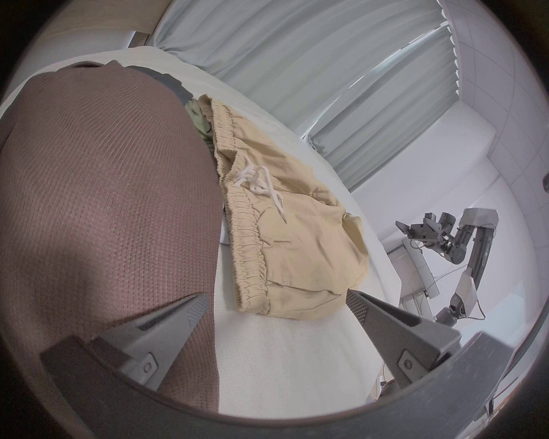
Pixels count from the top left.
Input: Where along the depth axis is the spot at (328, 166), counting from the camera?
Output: Around 135.6 centimeters.
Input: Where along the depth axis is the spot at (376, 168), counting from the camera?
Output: Around 188.5 centimeters.
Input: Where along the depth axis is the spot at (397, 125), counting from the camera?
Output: Around 126.6 centimeters.
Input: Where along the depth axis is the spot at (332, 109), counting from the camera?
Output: Around 110.6 centimeters.
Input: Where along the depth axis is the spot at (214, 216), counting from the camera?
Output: Around 12.3 centimeters.
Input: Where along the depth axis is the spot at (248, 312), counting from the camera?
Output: Around 11.5 centimeters.
